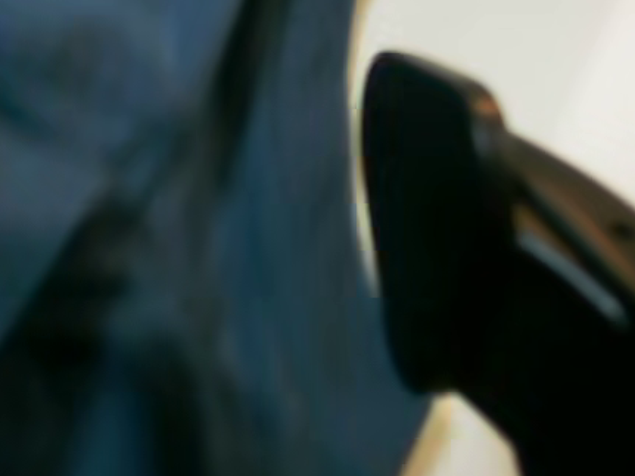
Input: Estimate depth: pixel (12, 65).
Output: About 6.7in from the camera.
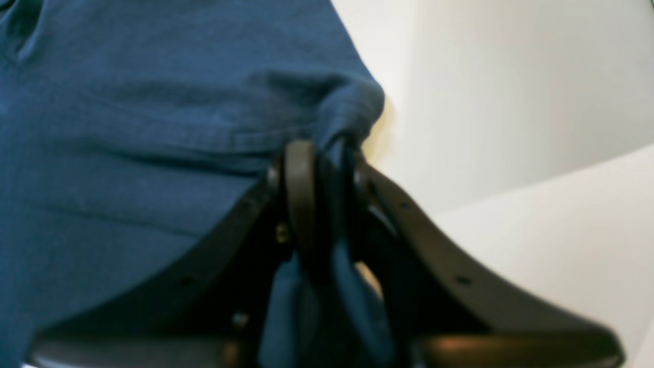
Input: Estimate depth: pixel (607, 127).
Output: About 4.7in from the camera.
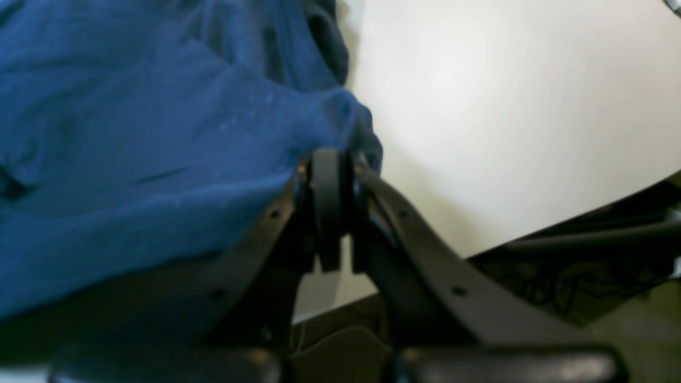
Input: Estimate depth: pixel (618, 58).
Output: About 13.4in from the camera.
